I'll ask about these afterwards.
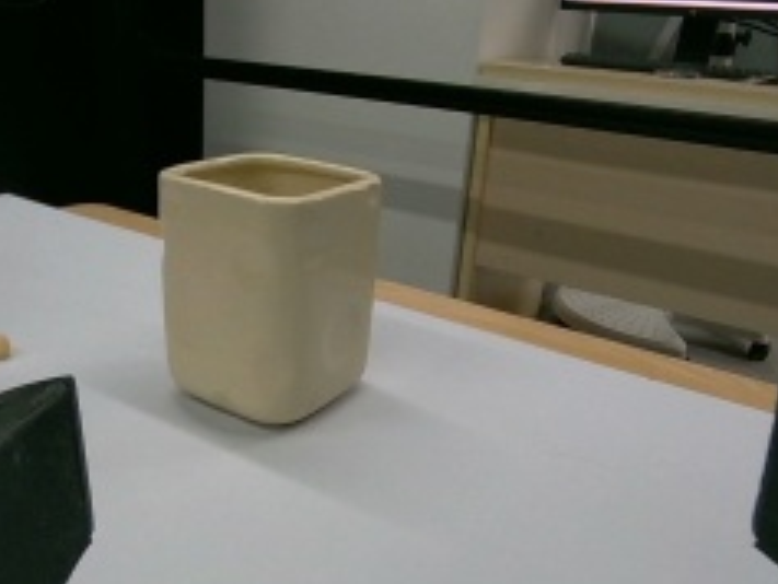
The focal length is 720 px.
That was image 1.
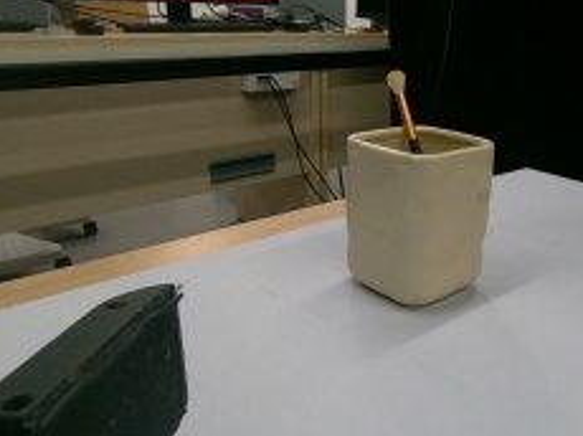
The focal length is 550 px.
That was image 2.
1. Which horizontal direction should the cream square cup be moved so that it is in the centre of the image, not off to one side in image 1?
Right
